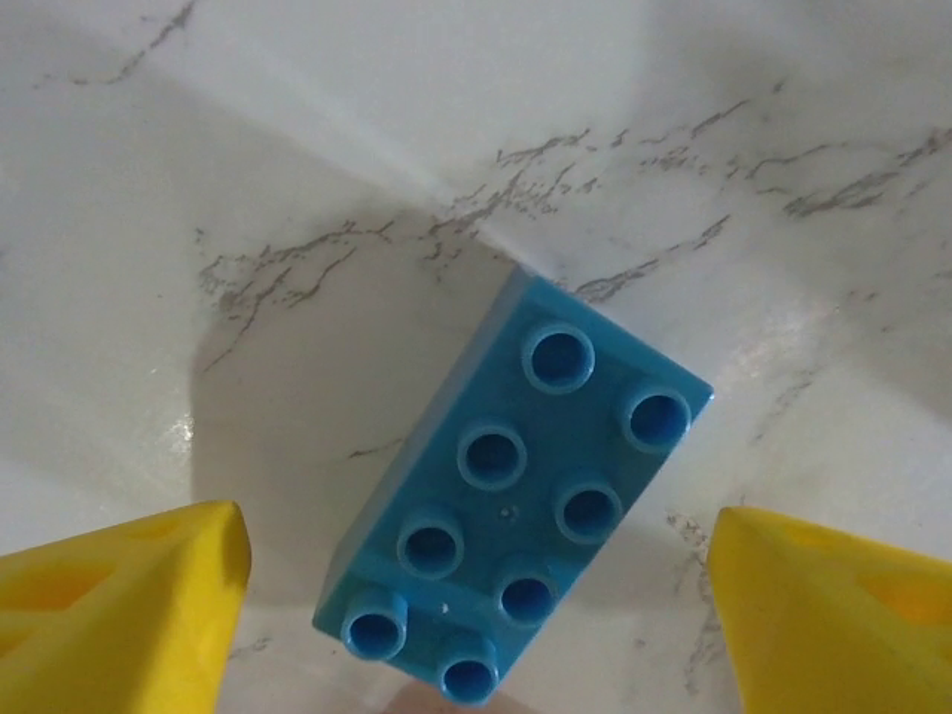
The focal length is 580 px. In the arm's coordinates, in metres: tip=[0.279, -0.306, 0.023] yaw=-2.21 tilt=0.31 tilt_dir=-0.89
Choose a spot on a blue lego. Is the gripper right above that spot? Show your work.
Blue lego: at (557, 417)
Where the gripper would land: (479, 535)
Offset right in the picture ≈ 0.009 m
Offset up in the picture ≈ 0.024 m
Picture right, in the arm's axes = (cos(yaw), sin(yaw)) = (cos(-2.21), sin(-2.21)) = (-0.597, -0.803)
Picture up, in the arm's axes = (-sin(yaw), cos(yaw)) = (0.803, -0.597)
Move = offset right × picture right + offset up × picture up = 0.009 × (-0.597, -0.803) + 0.024 × (0.803, -0.597) = (0.014, -0.022) m
Target = tip + move = (0.279, -0.306) + (0.014, -0.022) = (0.293, -0.328) m
Distance to move = √(0.014² + (-0.022)²) = 0.026 m
Lined up (within 0.02 m)? 0.026 ≥ 0.02, so no
